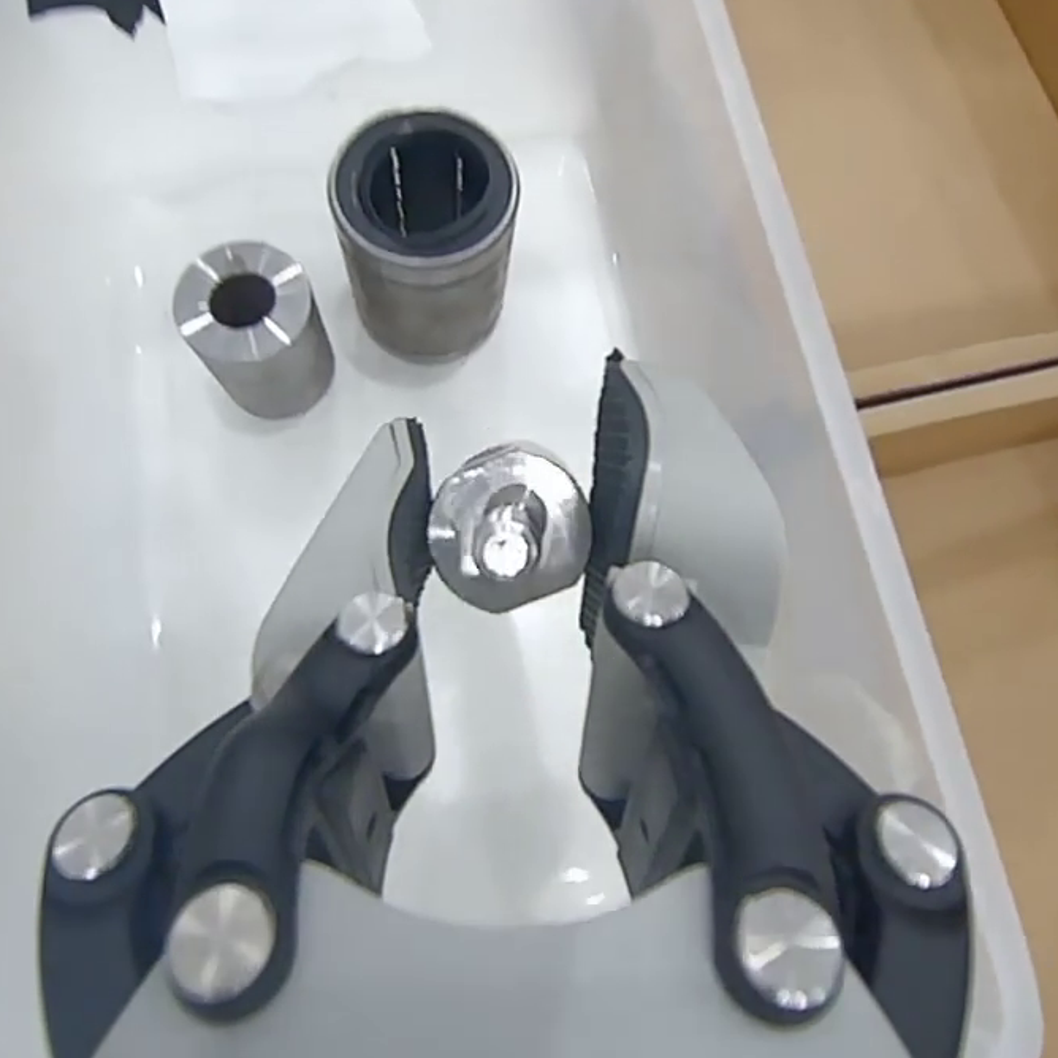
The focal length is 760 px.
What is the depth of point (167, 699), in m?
0.23
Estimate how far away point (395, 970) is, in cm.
5.7
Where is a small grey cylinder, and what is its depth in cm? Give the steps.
Position in the image: (254, 330)
Edge pixels: (208, 369), (311, 285)
Size in the image = √((311 - 208)² + (369 - 285)²) = 133 px
True size ≈ 3.7 cm
Depth = focal length · true size / size in the image = 760 · 3.7 / 133 = 21.1 cm
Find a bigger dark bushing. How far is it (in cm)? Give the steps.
Position in the image: (423, 255)
Edge pixels: (343, 256), (517, 211)
Size in the image = √((517 - 343)² + (256 - 211)²) = 180 px
True size ≈ 4.8 cm
Depth = focal length · true size / size in the image = 760 · 4.8 / 180 = 20.3 cm
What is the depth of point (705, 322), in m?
0.22
